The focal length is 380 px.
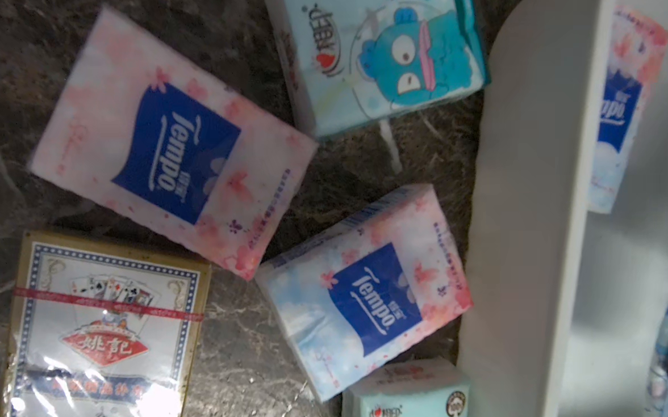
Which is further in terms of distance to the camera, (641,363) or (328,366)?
(641,363)

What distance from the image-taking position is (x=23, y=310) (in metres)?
0.113

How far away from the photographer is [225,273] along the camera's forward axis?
0.152 metres

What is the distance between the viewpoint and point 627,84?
0.548ft

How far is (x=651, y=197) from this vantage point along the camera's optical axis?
224mm

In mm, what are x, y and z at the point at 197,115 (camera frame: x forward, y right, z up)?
(119, -42, 26)

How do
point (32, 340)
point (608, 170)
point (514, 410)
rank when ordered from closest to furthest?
1. point (32, 340)
2. point (514, 410)
3. point (608, 170)

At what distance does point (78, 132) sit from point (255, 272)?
0.070m

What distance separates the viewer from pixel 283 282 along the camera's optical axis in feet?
0.434

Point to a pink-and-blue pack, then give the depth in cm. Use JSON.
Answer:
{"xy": [364, 291], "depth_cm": 14.1}

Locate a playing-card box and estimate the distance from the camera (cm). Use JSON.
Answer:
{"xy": [104, 369], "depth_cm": 12.1}

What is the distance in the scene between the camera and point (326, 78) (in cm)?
13.3

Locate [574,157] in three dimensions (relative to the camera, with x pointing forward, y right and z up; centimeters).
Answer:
(12.2, 7.1, 1.4)

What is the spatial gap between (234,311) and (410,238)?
3.01 inches

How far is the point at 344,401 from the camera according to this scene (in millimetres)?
163

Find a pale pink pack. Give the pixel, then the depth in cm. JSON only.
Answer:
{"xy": [174, 139], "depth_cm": 11.6}

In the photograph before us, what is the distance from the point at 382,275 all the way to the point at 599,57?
0.089m

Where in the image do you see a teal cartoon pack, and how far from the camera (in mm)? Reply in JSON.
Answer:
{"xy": [381, 32], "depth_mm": 138}

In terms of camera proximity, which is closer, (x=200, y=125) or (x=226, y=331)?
(x=200, y=125)

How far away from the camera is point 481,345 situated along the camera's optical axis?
16.1 cm

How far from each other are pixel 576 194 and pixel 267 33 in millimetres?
120

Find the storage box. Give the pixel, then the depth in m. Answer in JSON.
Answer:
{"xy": [529, 251], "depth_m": 0.138}
